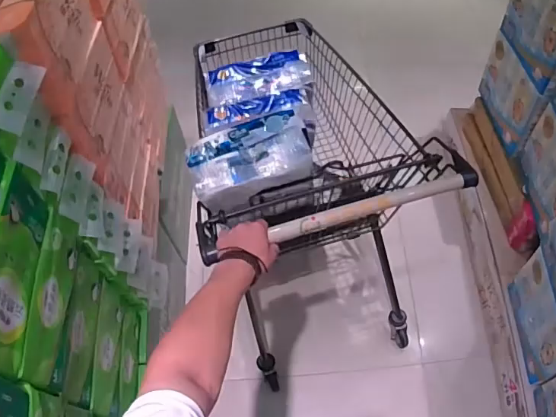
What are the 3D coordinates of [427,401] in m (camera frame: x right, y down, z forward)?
(0.506, 0.658, 1.448)

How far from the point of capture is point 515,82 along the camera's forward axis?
1362mm

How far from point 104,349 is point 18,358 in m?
0.36

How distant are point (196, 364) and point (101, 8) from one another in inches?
35.86

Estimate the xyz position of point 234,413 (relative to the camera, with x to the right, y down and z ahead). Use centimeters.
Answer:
(-16.1, 68.9, 148.3)

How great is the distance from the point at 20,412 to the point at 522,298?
4.480 ft

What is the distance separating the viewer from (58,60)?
79.3 cm

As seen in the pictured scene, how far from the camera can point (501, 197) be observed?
1537 millimetres

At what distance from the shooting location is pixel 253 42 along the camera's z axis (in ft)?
4.49

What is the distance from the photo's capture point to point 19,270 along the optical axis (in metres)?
0.68

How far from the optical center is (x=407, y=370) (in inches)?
60.02

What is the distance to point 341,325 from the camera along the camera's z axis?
1.64m

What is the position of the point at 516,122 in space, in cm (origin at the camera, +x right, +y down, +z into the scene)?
(78.0, -30.9, 140.0)

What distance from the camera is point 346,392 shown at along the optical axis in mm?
1513

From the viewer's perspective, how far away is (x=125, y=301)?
115.1cm

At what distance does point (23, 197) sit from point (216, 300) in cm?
42.0
